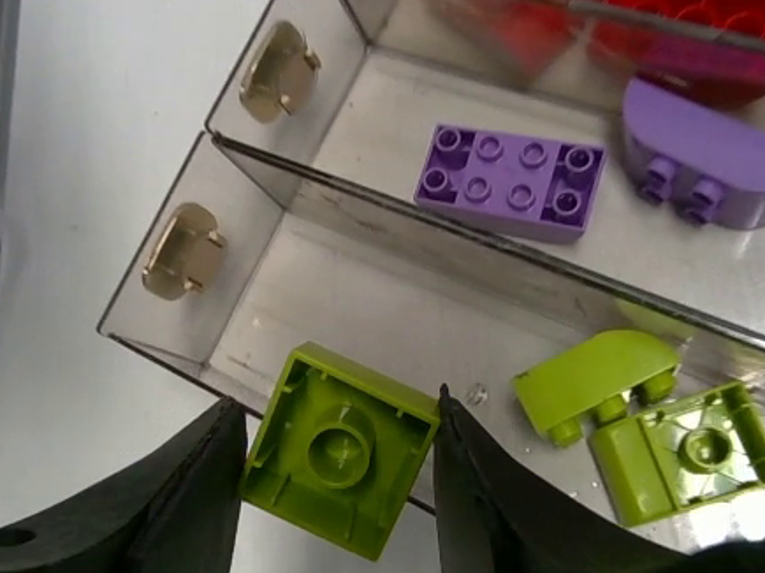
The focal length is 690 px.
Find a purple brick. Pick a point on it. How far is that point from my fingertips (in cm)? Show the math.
Where the fingertips would meet: pixel (340, 414), depth ≈ 14.9 cm
Purple brick: pixel (727, 173), depth ≈ 21.0 cm
Forward = object depth - fingertip depth = 21.0 - 14.9 = 6.1 cm
Right of the fingertips ≈ 11.6 cm
Down from the fingertips ≈ -6.7 cm
Total distance = √(forward² + right² + down²) = √(6.1² + 11.6² + (-6.7)²) = 14.7 cm
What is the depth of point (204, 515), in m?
0.109
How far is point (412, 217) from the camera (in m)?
0.213
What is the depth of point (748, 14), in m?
0.228
